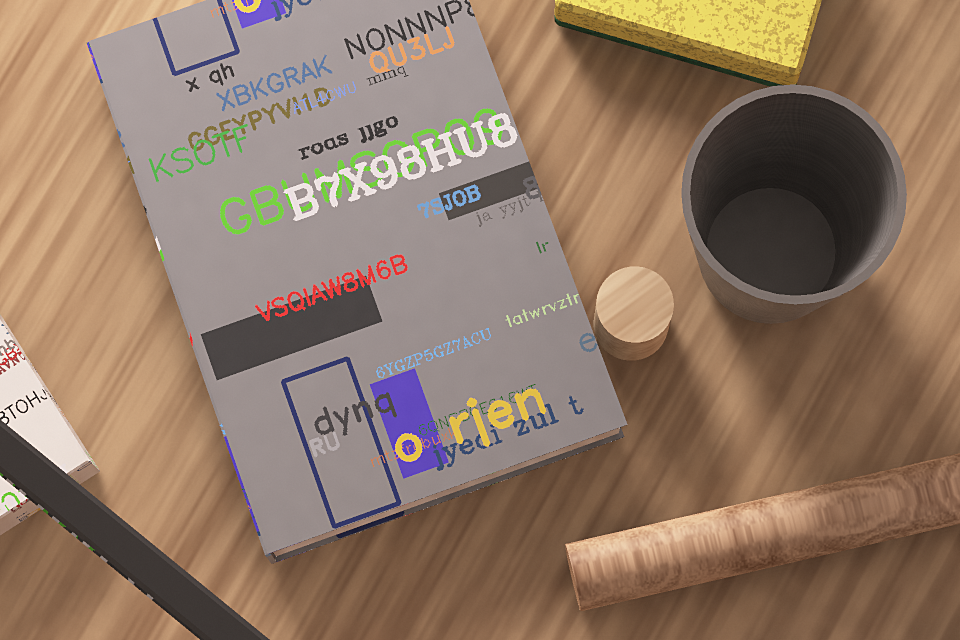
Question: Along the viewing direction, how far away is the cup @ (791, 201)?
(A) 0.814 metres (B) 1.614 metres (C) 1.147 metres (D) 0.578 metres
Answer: (C)

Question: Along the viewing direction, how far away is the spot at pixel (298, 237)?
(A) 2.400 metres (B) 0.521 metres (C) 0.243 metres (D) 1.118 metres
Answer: (D)

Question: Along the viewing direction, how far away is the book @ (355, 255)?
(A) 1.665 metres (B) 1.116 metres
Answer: (B)

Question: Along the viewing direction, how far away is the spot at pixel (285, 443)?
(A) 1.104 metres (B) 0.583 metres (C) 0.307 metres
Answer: (A)

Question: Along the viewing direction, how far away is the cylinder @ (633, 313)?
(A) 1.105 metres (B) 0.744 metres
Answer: (A)

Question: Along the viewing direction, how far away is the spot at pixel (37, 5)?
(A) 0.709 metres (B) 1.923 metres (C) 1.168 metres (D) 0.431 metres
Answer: (C)

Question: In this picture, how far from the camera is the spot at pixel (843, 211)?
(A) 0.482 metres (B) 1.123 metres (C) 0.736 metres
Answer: (B)

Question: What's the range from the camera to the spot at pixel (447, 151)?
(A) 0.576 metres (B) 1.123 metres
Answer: (B)

